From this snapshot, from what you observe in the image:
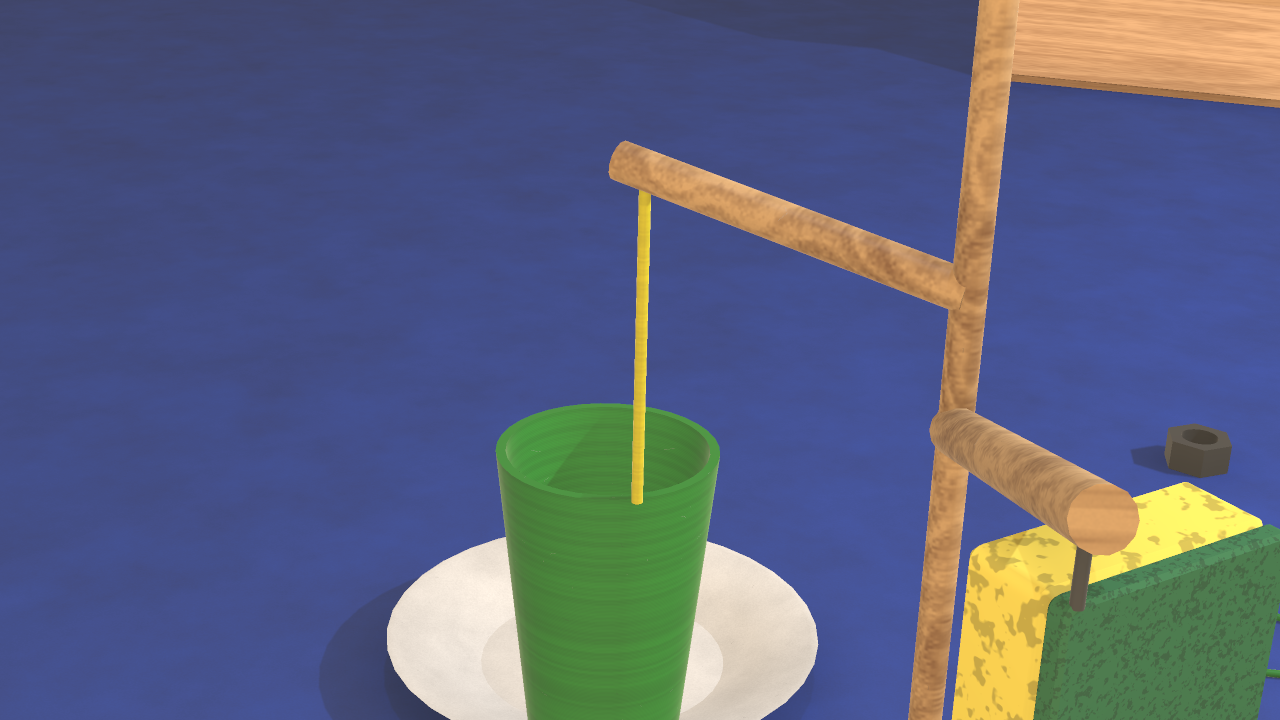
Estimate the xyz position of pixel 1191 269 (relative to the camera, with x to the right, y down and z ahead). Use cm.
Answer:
(41.1, -6.8, 127.9)

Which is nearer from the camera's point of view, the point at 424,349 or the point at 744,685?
the point at 744,685

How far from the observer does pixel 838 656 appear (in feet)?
2.537

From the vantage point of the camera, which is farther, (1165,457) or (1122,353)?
(1122,353)

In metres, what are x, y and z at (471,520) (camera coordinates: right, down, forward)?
(-0.087, 0.083, 0.885)

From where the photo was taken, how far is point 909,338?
1136mm

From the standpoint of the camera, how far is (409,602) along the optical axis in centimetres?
77.0

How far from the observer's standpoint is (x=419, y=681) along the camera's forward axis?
713 millimetres

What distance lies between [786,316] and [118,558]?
0.500 meters

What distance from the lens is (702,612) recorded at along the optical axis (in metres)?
0.793

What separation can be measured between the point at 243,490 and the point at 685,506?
46.6 centimetres

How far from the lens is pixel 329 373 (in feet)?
3.472

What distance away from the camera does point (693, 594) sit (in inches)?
20.75

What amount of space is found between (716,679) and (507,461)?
0.268 m

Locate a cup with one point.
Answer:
(605, 558)

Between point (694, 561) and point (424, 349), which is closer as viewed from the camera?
point (694, 561)

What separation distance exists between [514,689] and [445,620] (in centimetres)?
5.4

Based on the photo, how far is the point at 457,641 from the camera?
76.1 cm
